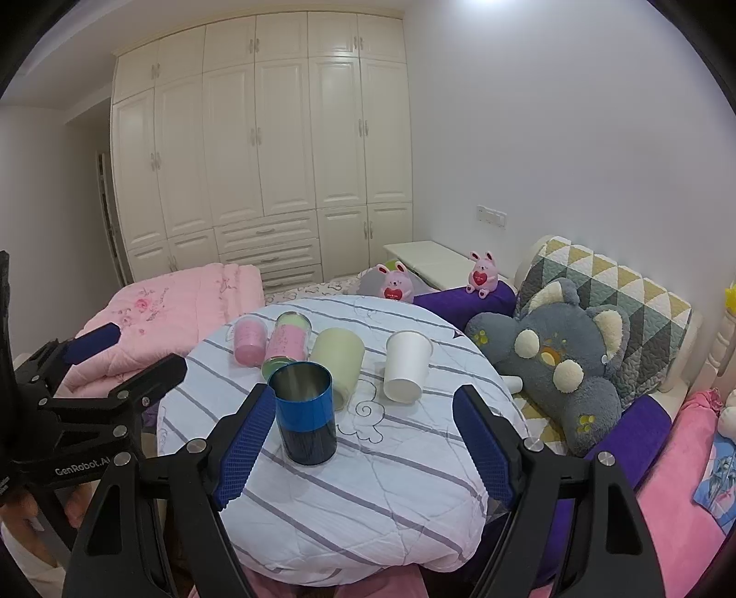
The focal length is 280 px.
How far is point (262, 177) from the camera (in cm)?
176.3
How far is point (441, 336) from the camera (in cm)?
51.4
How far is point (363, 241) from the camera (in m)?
2.22
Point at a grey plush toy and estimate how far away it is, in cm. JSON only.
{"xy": [566, 349], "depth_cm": 64.7}
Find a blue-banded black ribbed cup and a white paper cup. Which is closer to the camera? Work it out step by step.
Blue-banded black ribbed cup: at (302, 385), depth ≈ 30.4 cm
White paper cup: at (407, 347), depth ≈ 38.7 cm
Compare the depths: 30.4 < 38.7
Closer: blue-banded black ribbed cup
